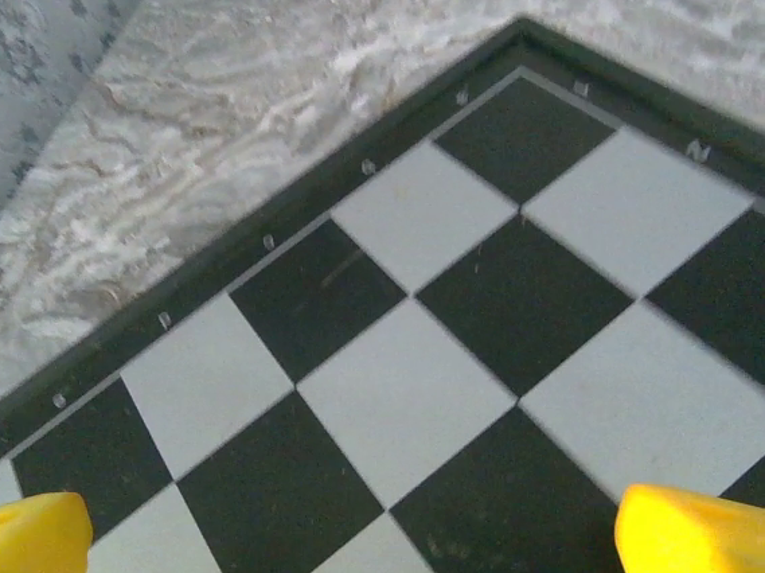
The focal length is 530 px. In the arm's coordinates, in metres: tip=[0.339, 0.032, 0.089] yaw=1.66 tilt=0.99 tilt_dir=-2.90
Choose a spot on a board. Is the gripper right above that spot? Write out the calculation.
Board: at (402, 388)
Going straight down, the gripper lands at: (377, 542)
Error right in the image ≈ 0.008 m
Error up in the image ≈ 0.035 m
Image right, in the arm's axes = (cos(yaw), sin(yaw)) = (cos(1.66), sin(1.66)) = (-0.089, 0.996)
Image up, in the arm's axes = (-sin(yaw), cos(yaw)) = (-0.996, -0.089)
Move = error right · image right + error up · image up = 0.008 · (-0.089, 0.996) + 0.035 · (-0.996, -0.089) = (-0.036, 0.005) m
Target = tip + move = (0.339, 0.032) + (-0.036, 0.005) = (0.303, 0.037) m
Distance to move = √((-0.036)² + 0.005²) = 0.036 m
Lined up (within 0.02 m)? 0.036 ≥ 0.02, so no
